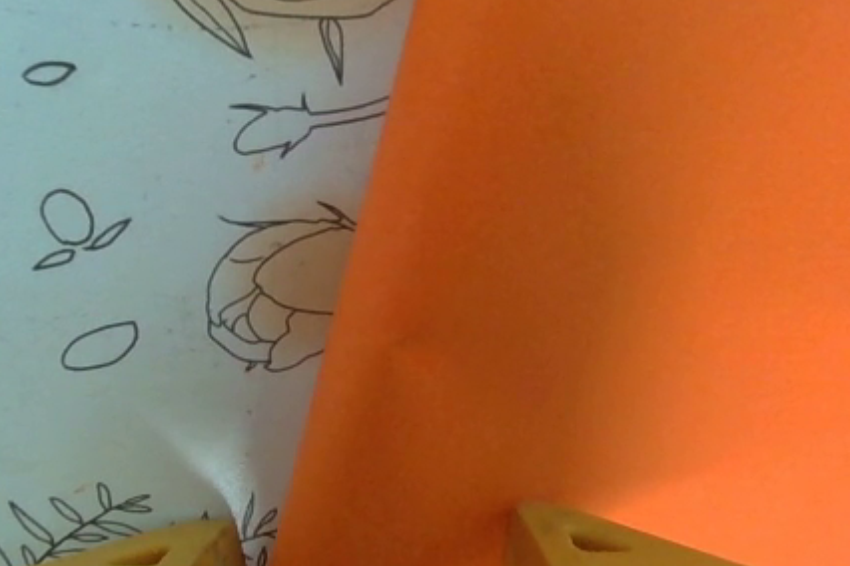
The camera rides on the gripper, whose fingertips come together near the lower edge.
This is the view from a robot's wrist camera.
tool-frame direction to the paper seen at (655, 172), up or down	Up.
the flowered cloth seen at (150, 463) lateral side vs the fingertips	Left.
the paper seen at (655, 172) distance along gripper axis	0.9 centimeters.
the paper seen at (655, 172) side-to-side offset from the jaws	Right: 3.0 centimeters.
